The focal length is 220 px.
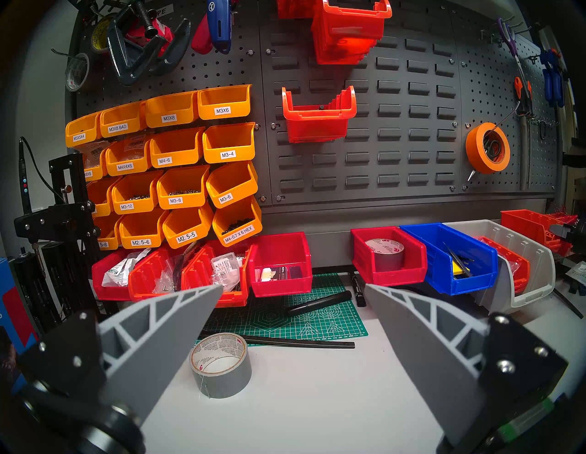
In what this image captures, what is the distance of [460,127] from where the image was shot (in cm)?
46.4

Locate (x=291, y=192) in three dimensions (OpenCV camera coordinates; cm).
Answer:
(-0.1, -7.9, 49.2)

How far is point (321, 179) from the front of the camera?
48.6cm

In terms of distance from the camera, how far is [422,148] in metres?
0.475

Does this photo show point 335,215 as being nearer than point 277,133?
No

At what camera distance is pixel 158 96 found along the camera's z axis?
15.45 inches

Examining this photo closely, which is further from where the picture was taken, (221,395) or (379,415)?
(221,395)

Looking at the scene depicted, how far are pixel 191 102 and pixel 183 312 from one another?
0.401 metres

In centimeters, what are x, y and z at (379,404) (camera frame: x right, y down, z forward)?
(11.7, 23.8, 26.4)

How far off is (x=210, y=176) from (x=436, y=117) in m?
0.510

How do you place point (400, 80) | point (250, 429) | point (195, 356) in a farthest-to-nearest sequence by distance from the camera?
point (400, 80)
point (195, 356)
point (250, 429)

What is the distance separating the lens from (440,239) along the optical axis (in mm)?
478

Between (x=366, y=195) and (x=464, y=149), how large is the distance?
0.888 feet

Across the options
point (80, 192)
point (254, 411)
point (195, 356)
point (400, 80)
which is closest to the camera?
point (254, 411)

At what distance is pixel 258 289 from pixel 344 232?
0.759ft

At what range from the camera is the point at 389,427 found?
229 mm

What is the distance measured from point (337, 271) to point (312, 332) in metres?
0.254

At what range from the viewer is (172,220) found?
45.2cm

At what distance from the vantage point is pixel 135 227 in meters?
0.457

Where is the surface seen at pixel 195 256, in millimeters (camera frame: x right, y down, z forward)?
(-176, 53, 395)

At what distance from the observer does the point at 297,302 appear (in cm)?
50.0

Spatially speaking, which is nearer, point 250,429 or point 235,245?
point 250,429

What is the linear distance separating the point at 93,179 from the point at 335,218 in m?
0.526
